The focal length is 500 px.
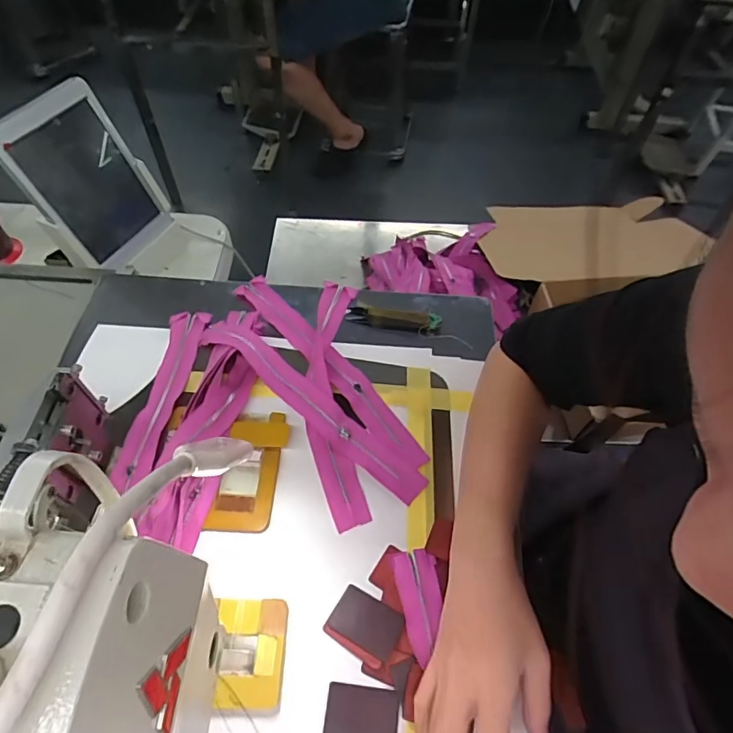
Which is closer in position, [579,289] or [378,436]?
[378,436]

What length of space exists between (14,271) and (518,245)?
1.009 metres

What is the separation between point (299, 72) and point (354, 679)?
5.804 ft

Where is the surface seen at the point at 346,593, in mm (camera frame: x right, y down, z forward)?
(-16, 182, 399)

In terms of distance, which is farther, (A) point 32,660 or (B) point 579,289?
(B) point 579,289

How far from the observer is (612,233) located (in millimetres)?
1182

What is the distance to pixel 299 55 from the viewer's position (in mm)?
2155

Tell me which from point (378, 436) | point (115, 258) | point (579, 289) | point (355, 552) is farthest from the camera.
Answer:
point (579, 289)

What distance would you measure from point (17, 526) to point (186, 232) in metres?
0.663

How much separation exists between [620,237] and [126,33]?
149.4 cm

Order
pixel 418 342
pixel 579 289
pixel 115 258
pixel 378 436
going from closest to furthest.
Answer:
1. pixel 378 436
2. pixel 418 342
3. pixel 115 258
4. pixel 579 289

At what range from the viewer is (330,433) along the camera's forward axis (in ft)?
1.554

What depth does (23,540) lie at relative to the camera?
170 mm

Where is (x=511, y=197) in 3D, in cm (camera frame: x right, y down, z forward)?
(70.9, -82.3, 241.9)

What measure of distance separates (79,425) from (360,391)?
9.85 inches

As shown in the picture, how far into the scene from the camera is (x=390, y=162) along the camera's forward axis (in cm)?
220.6

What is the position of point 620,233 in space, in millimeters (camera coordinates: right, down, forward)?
(608, -319, 1185)

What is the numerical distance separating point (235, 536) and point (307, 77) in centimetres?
169.0

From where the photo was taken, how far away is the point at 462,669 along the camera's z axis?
316 mm

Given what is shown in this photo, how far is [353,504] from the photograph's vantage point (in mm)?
441

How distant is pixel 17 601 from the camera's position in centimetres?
15.6

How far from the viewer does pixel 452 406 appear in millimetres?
501
